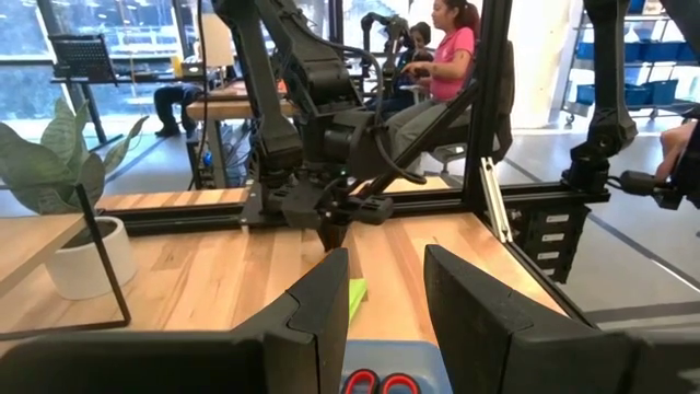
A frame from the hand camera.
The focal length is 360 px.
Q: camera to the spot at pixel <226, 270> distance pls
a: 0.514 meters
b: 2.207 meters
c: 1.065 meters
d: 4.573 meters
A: a
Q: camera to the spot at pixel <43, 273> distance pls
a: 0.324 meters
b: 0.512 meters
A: b
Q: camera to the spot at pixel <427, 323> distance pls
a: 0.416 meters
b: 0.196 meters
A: a
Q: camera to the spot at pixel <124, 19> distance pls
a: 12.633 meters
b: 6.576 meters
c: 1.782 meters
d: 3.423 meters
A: d
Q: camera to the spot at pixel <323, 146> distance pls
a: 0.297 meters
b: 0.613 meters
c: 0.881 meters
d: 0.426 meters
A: d
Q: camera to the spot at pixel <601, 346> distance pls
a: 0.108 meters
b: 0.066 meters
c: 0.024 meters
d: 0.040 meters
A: d
